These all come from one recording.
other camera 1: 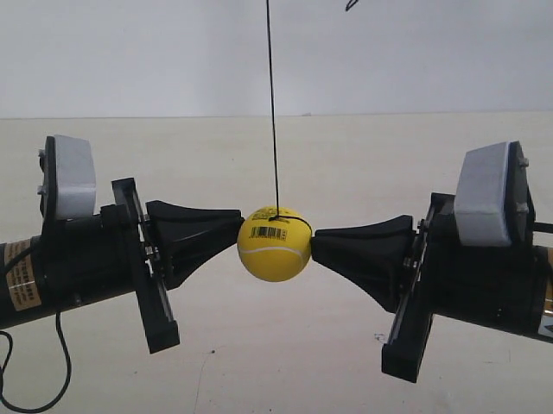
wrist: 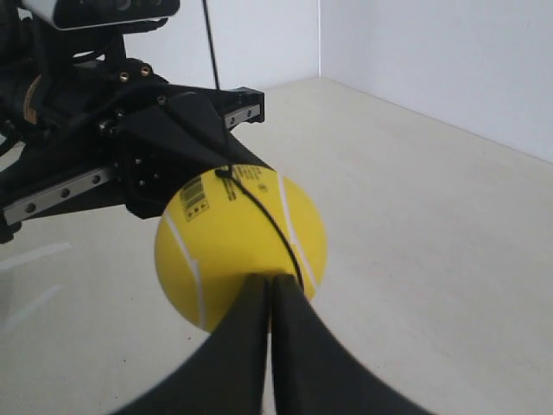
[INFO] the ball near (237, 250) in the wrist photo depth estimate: 11.6 centimetres
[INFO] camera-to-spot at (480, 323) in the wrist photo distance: 33.9 centimetres
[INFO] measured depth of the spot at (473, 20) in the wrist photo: 57.7 centimetres
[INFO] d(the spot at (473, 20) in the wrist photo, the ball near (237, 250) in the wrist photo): 59.0 centimetres
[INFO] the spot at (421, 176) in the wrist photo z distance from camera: 55.2 centimetres
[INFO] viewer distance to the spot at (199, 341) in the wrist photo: 34.6 centimetres
